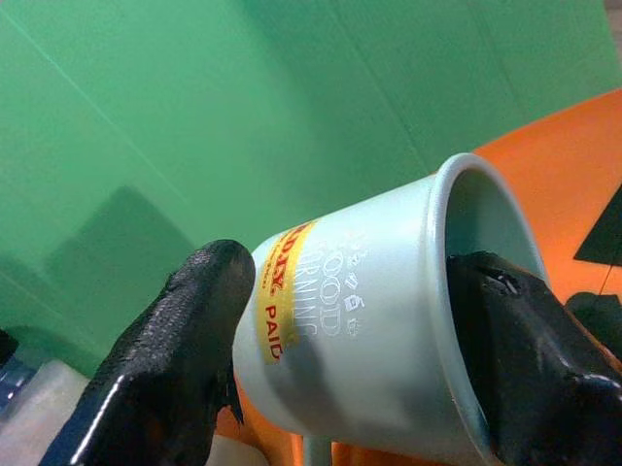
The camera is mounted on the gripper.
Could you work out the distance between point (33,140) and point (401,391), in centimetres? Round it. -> 33 centimetres or so.
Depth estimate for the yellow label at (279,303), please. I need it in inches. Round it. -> The yellow label at (279,303) sits about 4 inches away.
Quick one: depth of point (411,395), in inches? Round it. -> 3 inches or so.
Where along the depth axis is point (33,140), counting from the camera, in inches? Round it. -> The camera is 12 inches from point (33,140).
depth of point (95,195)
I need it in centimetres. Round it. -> The camera is 32 centimetres from point (95,195).
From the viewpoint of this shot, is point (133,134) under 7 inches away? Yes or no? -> no
